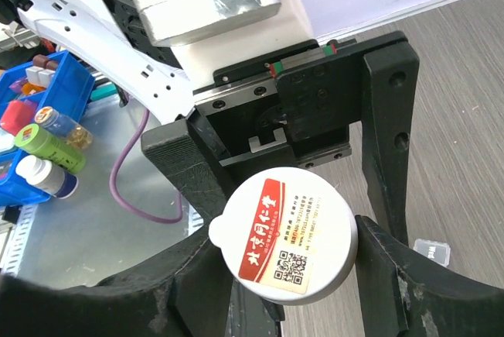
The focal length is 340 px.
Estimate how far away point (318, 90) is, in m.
0.153
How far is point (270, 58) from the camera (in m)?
0.144
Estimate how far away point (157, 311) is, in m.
0.065
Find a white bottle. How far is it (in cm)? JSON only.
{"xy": [45, 176], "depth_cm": 58.6}
